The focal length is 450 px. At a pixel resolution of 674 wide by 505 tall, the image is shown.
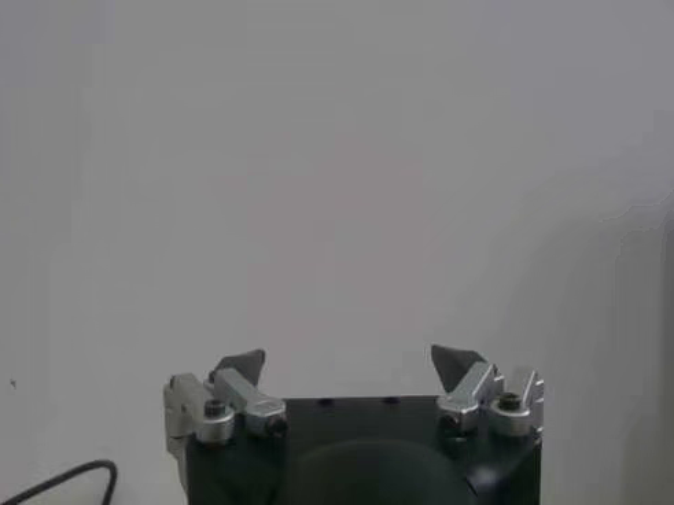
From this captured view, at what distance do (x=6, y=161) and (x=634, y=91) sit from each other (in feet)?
2.52

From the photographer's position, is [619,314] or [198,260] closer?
[198,260]

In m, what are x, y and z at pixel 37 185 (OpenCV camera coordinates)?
(-0.321, -0.071, 0.482)

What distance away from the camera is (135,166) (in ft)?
1.62

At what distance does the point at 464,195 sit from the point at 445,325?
0.16 metres

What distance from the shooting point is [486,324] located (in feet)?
1.78

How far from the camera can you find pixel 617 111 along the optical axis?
0.59 m

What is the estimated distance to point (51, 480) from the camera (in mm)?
408

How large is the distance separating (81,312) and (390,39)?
46.4 centimetres

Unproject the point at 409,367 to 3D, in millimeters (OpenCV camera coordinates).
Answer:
(84, 133, 522)

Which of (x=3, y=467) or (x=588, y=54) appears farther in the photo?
(x=588, y=54)

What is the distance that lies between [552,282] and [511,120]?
0.21 metres

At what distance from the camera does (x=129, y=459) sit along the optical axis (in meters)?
0.47

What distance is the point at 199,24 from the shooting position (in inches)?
20.22

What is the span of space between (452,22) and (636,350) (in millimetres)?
478

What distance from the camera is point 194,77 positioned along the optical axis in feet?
1.67

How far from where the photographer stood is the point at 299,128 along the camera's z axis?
51.8 centimetres

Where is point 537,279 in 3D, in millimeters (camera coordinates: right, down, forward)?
(249, 33, 559)

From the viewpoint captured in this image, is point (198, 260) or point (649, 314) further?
point (649, 314)

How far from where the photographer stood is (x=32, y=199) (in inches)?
18.92

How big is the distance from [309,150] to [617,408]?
0.51m
